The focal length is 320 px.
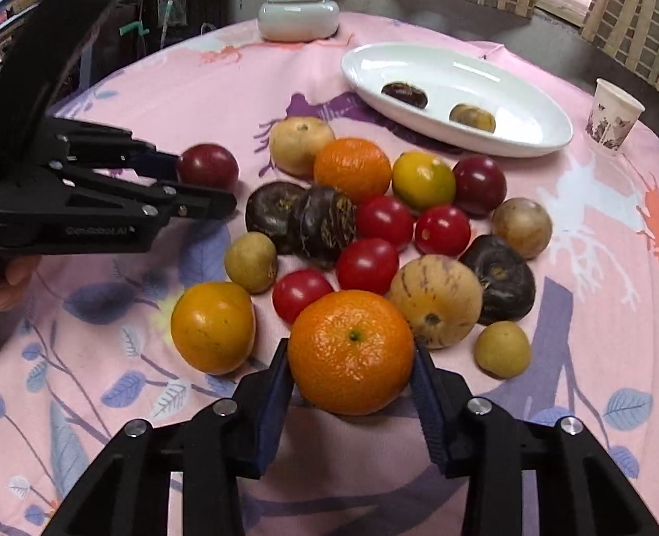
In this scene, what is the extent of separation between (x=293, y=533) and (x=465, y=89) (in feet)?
1.416

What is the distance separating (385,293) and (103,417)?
0.154m

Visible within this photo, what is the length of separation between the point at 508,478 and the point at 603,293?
183 mm

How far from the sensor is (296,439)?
0.391 feet

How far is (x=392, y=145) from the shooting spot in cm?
23.6

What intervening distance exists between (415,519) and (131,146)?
24.4cm

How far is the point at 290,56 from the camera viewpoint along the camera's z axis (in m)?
0.363

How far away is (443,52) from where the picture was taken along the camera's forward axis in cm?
33.9

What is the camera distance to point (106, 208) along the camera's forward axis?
10.0 cm

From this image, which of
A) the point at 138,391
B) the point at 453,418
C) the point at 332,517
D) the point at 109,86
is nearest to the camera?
the point at 453,418

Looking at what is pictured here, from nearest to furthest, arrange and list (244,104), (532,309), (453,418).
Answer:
1. (453,418)
2. (532,309)
3. (244,104)

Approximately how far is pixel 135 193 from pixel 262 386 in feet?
0.323

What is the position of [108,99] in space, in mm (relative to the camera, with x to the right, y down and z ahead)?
(-303, -221, 307)

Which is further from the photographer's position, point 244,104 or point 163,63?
point 163,63

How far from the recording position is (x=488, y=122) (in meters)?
0.212

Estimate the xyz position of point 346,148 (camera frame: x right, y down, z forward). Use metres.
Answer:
(0.009, -0.069, 0.177)

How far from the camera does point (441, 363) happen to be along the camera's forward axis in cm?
13.9

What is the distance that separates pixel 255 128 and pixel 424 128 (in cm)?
14.1

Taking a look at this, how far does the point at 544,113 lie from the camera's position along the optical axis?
0.276 m

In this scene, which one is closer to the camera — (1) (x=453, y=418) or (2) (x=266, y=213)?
(1) (x=453, y=418)

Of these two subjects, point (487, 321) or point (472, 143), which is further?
point (472, 143)

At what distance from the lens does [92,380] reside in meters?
0.125

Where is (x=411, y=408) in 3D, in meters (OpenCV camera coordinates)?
(0.035, 0.062, 0.127)
